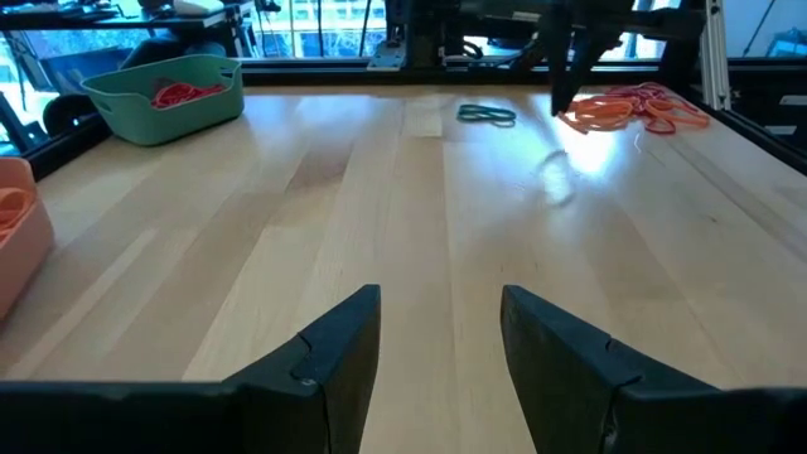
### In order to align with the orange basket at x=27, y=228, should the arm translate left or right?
Left

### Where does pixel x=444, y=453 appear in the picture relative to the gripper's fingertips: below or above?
Below

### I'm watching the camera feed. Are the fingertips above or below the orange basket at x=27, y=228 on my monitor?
Below

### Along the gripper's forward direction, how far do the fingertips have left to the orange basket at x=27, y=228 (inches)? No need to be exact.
About 6 inches

